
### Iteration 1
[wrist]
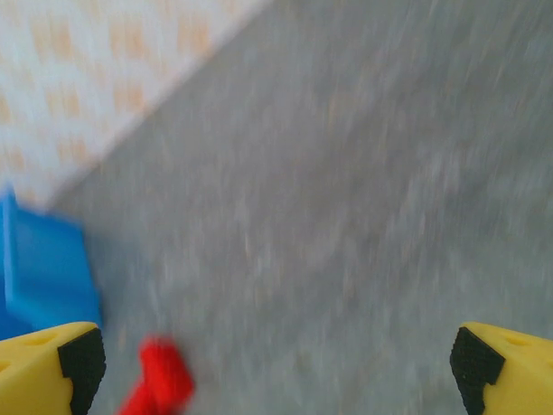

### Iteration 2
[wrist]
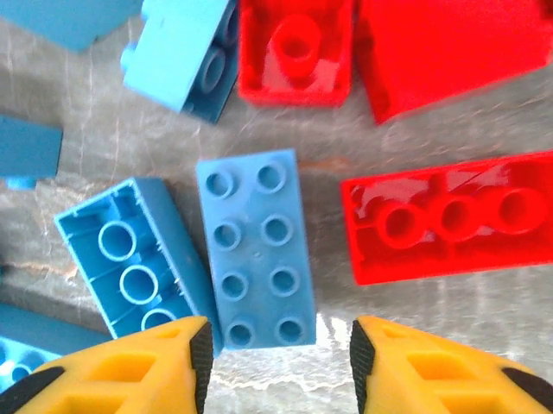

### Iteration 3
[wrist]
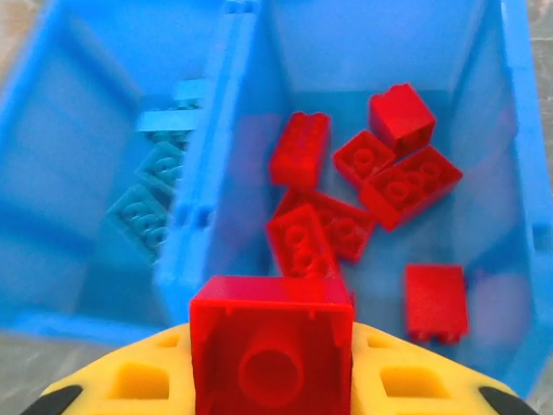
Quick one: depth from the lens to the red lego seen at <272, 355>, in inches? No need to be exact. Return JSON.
{"result_in": 3}
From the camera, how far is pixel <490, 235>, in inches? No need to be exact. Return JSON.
{"result_in": 7}
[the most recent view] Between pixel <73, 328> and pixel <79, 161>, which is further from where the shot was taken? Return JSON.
{"result": "pixel <79, 161>"}
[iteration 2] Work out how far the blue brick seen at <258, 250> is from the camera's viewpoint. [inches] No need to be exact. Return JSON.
{"result_in": 4}
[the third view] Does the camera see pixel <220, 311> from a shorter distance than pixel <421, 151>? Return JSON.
{"result": true}
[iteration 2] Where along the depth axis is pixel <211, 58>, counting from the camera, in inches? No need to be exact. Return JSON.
{"result_in": 4}
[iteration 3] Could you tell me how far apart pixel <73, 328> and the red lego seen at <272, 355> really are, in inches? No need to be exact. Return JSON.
{"result_in": 8}
